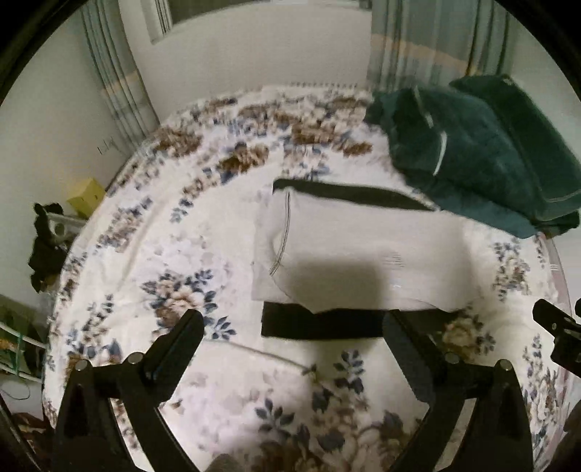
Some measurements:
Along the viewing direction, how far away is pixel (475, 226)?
Somewhere near 16.0 inches.
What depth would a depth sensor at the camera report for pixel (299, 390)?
Close to 11.0 inches.
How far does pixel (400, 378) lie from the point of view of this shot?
I'd estimate 10.8 inches.
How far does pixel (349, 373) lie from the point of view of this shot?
The depth is 11.4 inches.
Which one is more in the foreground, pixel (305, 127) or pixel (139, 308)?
The closer one is pixel (139, 308).
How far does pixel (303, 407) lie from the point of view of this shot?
Around 10.4 inches.
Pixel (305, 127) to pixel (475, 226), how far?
Looks like 21.6 inches.
